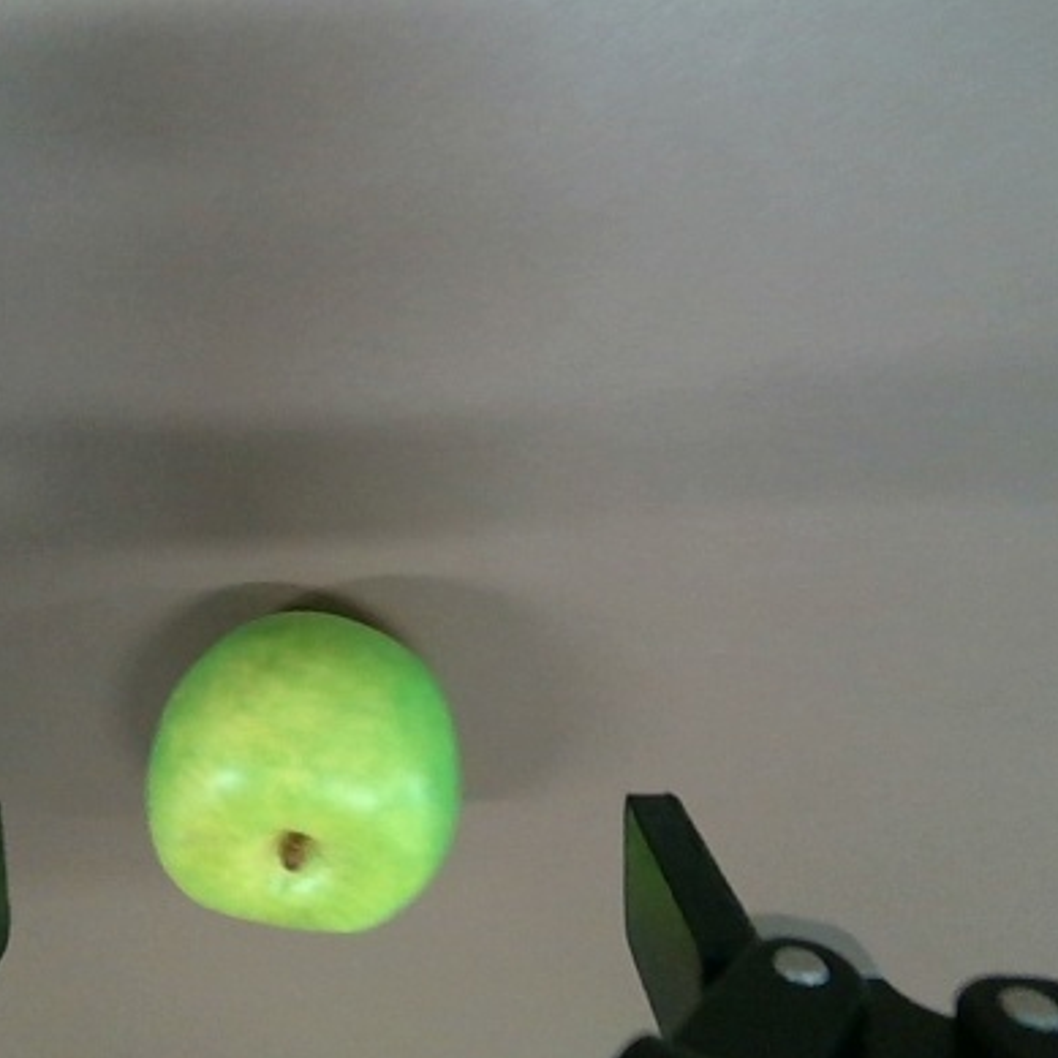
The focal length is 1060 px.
The true width of the apple at (x=303, y=771) is 7.8 cm.
Measured from the camera, the apple at (x=303, y=771) is 24.7 cm away.
